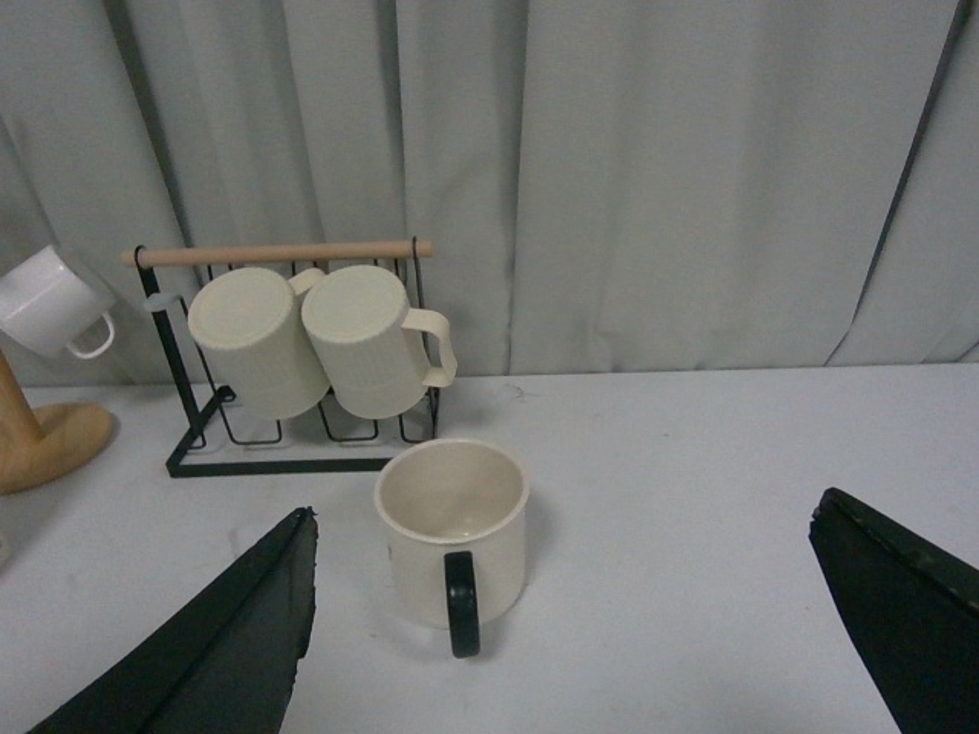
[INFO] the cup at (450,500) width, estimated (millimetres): 79
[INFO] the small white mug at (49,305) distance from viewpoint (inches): 19.1
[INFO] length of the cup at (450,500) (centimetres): 13.1
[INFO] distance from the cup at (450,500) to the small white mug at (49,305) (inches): 14.2
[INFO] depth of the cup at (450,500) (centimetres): 43.5
